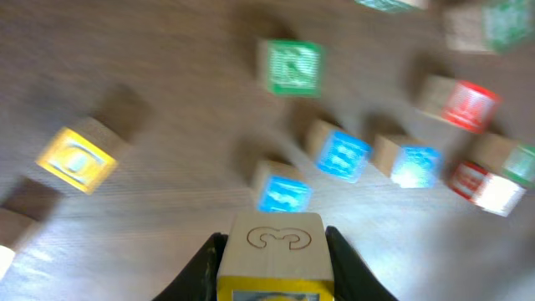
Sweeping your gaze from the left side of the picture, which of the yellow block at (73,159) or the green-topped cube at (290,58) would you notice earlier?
the yellow block
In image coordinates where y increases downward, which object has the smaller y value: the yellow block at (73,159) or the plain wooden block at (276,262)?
the yellow block
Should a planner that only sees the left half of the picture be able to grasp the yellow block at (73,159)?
yes
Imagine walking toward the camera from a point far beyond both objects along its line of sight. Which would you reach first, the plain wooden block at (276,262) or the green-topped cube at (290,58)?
the green-topped cube
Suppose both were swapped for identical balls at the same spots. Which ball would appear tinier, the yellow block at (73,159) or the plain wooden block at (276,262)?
the yellow block
